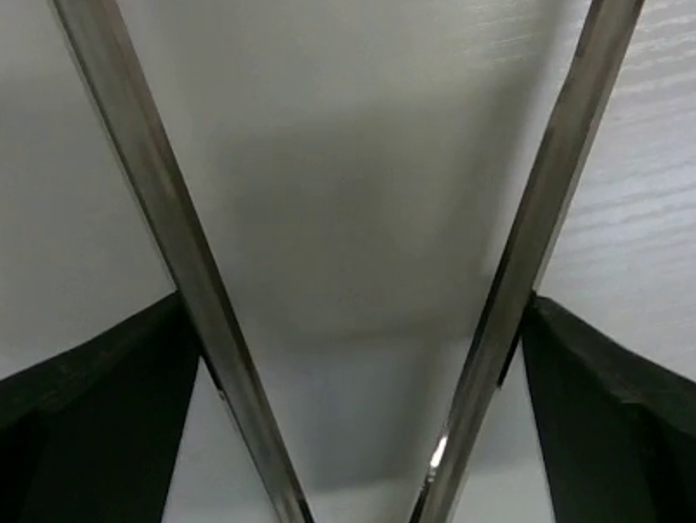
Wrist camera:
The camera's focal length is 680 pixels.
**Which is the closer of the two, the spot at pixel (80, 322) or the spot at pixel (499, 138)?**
the spot at pixel (499, 138)

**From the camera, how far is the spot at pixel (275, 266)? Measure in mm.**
149 mm

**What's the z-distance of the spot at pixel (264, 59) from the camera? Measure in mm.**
129 mm

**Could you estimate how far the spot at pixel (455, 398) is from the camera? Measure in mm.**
162 mm

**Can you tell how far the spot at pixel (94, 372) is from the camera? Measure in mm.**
102 mm

